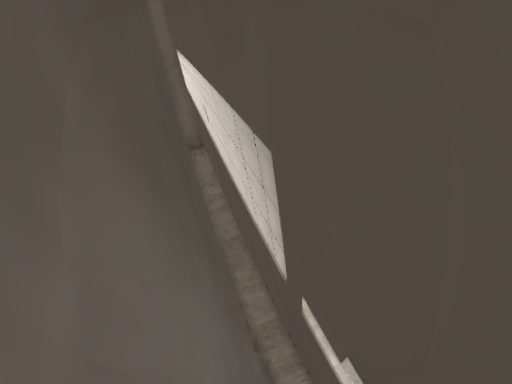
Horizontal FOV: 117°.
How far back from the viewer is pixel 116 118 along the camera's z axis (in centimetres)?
26.8

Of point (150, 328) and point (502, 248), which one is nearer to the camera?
point (502, 248)

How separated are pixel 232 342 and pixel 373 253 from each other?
0.454m

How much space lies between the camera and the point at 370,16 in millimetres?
111

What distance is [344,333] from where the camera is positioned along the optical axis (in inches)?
13.91

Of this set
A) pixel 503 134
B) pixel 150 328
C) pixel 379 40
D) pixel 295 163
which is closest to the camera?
pixel 503 134

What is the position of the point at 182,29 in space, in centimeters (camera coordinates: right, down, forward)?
(-38.9, -86.1, 109.4)

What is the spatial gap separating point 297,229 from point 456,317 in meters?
0.317

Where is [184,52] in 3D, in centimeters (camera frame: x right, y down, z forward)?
(-46.8, -91.4, 142.0)

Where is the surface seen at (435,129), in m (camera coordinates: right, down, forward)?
(0.094, -0.033, 0.105)

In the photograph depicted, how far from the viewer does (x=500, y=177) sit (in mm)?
74

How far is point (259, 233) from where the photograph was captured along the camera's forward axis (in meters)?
0.926

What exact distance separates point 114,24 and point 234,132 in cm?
42.4

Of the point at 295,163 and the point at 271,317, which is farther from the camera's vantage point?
the point at 271,317

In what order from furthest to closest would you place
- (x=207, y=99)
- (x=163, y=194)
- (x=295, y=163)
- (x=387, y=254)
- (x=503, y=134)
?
1. (x=207, y=99)
2. (x=163, y=194)
3. (x=295, y=163)
4. (x=387, y=254)
5. (x=503, y=134)

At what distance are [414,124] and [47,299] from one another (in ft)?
0.660

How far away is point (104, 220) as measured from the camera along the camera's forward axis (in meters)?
0.161

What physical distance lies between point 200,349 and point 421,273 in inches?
10.02

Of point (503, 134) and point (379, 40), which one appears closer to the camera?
point (503, 134)

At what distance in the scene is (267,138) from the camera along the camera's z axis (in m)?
0.407

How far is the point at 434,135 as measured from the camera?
0.108 meters

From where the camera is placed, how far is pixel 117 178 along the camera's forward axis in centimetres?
21.9

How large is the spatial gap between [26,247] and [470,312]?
0.238 metres
